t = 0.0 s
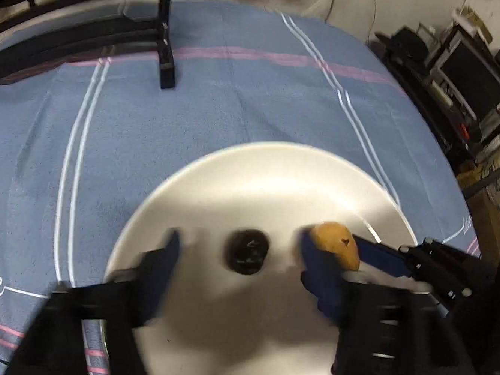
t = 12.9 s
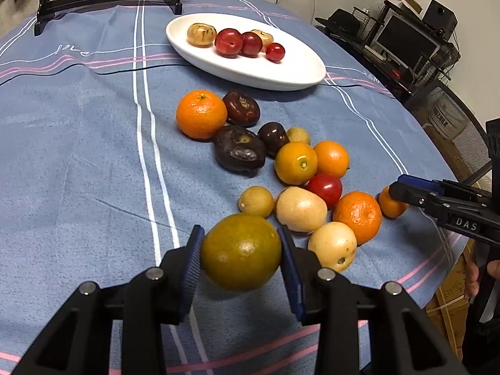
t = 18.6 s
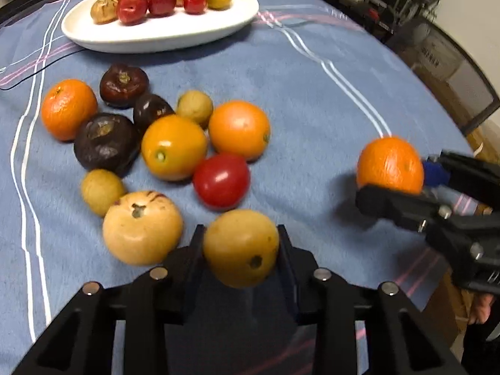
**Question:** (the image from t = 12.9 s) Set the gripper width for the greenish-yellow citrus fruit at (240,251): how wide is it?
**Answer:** Around 3.6 cm across.

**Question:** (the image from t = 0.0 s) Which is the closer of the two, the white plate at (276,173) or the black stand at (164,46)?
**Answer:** The white plate is nearer the lens.

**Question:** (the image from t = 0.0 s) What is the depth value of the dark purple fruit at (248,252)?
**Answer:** Approximately 15.0 cm.

